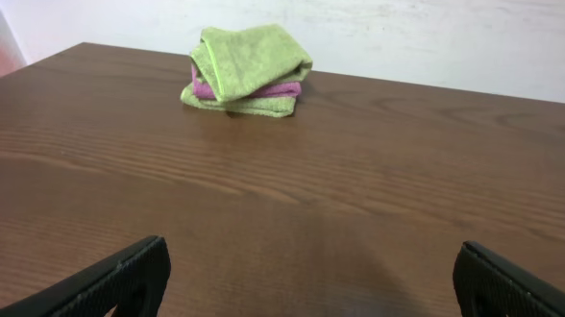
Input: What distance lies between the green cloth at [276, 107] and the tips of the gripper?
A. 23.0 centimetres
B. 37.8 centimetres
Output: B.
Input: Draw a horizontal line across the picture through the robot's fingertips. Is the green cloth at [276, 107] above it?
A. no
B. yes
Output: B.
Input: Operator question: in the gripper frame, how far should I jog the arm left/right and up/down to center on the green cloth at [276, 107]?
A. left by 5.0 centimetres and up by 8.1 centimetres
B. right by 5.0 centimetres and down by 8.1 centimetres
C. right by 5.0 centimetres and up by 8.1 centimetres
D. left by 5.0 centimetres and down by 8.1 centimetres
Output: D.
